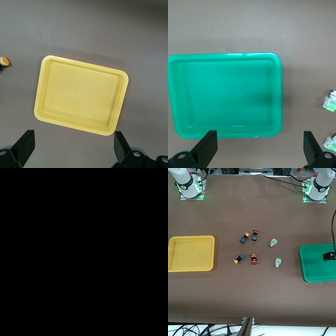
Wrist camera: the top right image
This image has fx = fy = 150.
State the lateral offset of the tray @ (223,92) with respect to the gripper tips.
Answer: Left 13.9 cm.
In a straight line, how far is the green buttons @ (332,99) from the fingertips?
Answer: 35.7 cm.
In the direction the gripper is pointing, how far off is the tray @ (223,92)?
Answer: 30.2 cm.
